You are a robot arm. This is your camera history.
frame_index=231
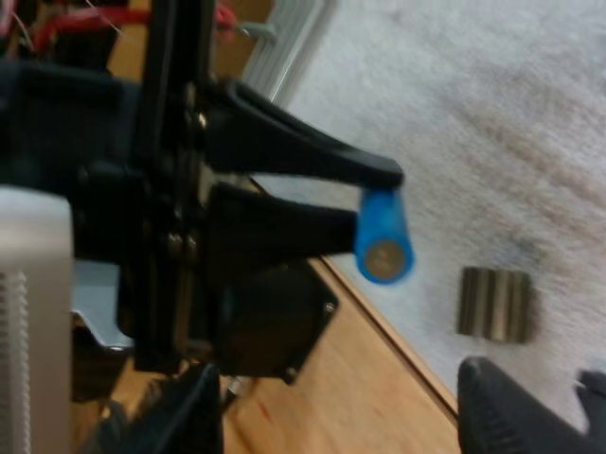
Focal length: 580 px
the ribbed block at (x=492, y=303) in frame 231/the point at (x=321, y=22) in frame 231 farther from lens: The point at (x=321, y=22) in frame 231
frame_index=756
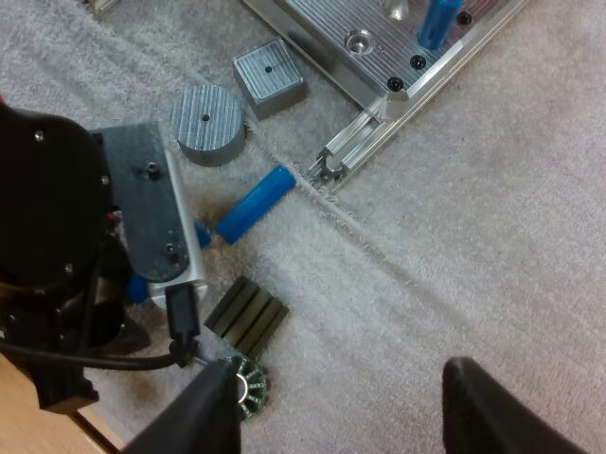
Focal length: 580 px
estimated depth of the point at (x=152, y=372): 38 centimeters
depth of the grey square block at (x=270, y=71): 40 centimeters
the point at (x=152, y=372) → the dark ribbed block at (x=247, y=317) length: 8 centimeters
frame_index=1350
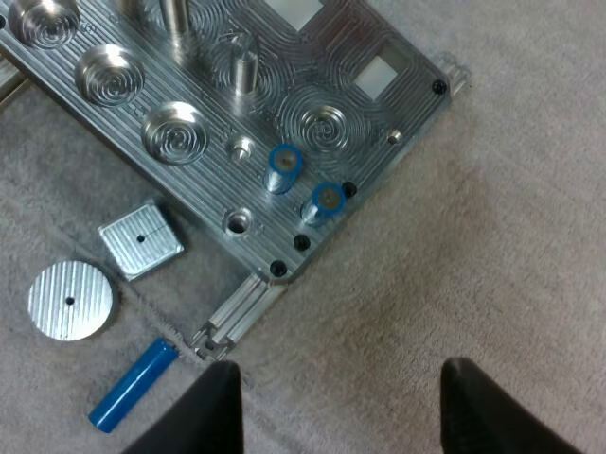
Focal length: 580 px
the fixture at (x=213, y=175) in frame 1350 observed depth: 35 centimeters
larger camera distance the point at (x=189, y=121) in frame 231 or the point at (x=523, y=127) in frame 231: The point at (x=523, y=127) in frame 231
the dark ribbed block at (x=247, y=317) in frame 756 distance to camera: 35 centimeters
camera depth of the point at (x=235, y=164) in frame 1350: 35 centimeters
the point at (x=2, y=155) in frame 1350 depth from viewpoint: 39 centimeters
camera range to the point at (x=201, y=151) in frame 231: 19 centimeters
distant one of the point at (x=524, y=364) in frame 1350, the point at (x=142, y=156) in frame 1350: The point at (x=524, y=364) in frame 1350
